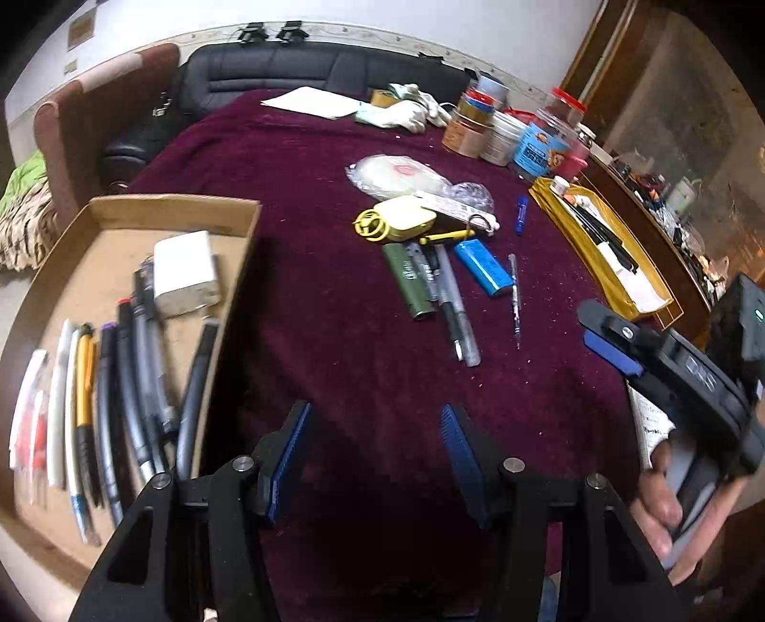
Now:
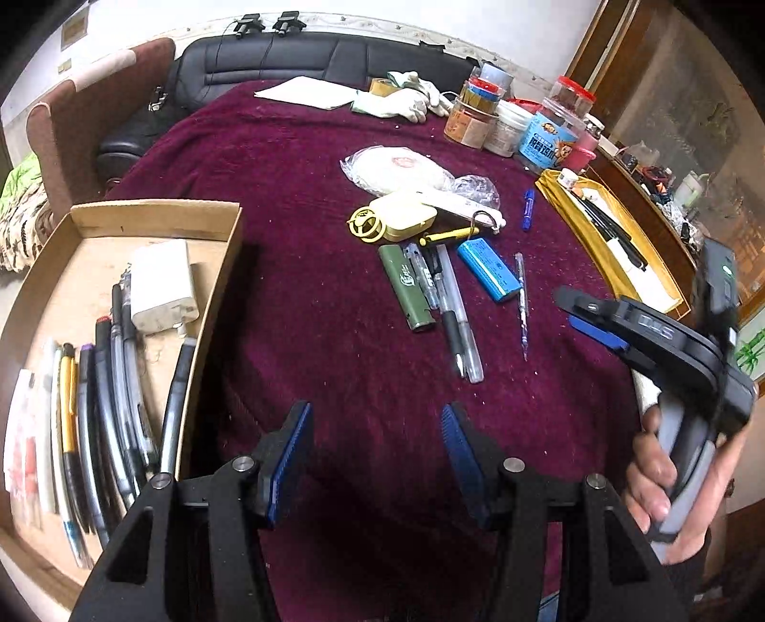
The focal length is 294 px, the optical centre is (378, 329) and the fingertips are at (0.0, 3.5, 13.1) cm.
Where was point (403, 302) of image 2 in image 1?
[405, 293]
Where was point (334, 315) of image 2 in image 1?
[344, 304]
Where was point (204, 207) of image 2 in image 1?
[224, 204]
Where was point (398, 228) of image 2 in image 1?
[400, 229]
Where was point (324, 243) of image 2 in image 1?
[333, 241]
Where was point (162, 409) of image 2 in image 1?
[183, 382]
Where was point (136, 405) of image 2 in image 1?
[158, 378]
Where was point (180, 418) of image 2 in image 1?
[202, 389]
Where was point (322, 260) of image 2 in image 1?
[332, 255]
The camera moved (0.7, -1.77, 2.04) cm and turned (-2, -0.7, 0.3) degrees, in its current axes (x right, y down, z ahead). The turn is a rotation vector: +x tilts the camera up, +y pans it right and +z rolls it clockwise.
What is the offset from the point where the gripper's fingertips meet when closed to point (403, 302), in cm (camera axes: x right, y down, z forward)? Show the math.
Same point in image 1: (405, 293)
Lens distortion: small
With the camera's turn undone = (405, 293) rotated by (2, 0.7, -0.3) degrees = (409, 282)
Parallax in y = 282 - 302 = -20 px
Pixels from centre = 282 - 329 = -47 px
Depth = (focal length * move down - pixels from centre * move ahead) / parallax = (294 * (-1.77) - (-47) * 2.04) / (-20) = (-520.38 - (-95.88)) / (-20) = -424.5 / (-20) = 21.2 cm
Right of the camera = (x - centre x) * depth / focal length = (403 - 378) * 21.2 / 294 = 1.8 cm
Down from the camera = (y - centre y) * depth / focal length = (302 - 329) * 21.2 / 294 = -1.9 cm
Offset = (right, down, depth) - fingertips = (1.8, -1.9, 21.2) - (0.0, 3.5, 13.1) = (1.8, -5.4, 8.1) cm
Between the fingers? no
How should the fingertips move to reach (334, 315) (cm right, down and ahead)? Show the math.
Same point in image 1: (344, 304)
Lens distortion: small
With the camera's turn undone = (344, 304) rotated by (2, 0.7, -0.3) degrees = (347, 294)
Parallax in y = 294 - 315 = -21 px
Pixels from centre = 294 - 329 = -35 px
Depth = (focal length * move down - pixels from centre * move ahead) / parallax = (294 * (-1.77) - (-35) * 2.04) / (-21) = (-520.38 - (-71.4)) / (-21) = -448.98 / (-21) = 21.4 cm
Right of the camera = (x - centre x) * depth / focal length = (334 - 378) * 21.4 / 294 = -3.2 cm
Down from the camera = (y - centre y) * depth / focal length = (315 - 329) * 21.4 / 294 = -1.0 cm
Offset = (right, down, depth) - fingertips = (-3.2, -1.0, 21.4) - (0.0, 3.5, 13.1) = (-3.2, -4.5, 8.3) cm
Between the fingers? no
